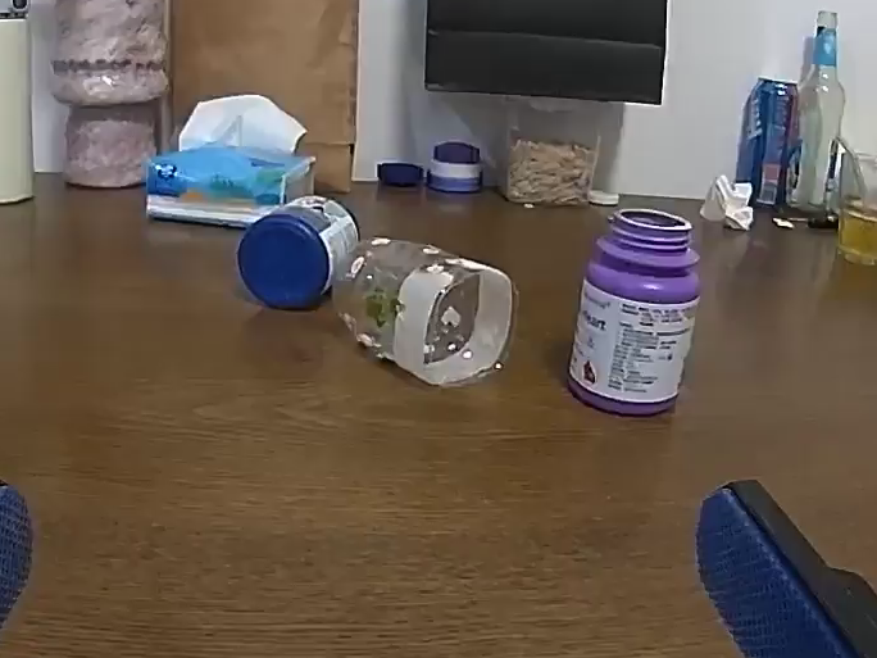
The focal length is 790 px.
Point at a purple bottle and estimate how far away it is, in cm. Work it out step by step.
Pixel: (632, 314)
Endpoints: (618, 415), (655, 209)
Apparent span = √((655 − 618)² + (415 − 209)²) = 209 px
True span ≈ 10.8 cm
Distance from the camera = focal length × true span / apparent span = 790 × 10.8 / 209 = 40.8 cm
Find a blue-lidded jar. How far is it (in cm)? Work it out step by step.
Pixel: (296, 253)
Endpoints: (245, 289), (354, 219)
Apparent span = √((354 − 245)² + (289 − 219)²) = 130 px
True span ≈ 8.6 cm
Distance from the camera = focal length × true span / apparent span = 790 × 8.6 / 130 = 52.3 cm
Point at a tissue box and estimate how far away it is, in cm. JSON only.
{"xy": [228, 173], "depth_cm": 68.1}
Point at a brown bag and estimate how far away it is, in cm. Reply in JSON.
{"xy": [266, 58], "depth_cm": 82.9}
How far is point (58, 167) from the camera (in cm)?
89.2
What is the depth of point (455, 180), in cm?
88.3
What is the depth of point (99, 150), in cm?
80.9
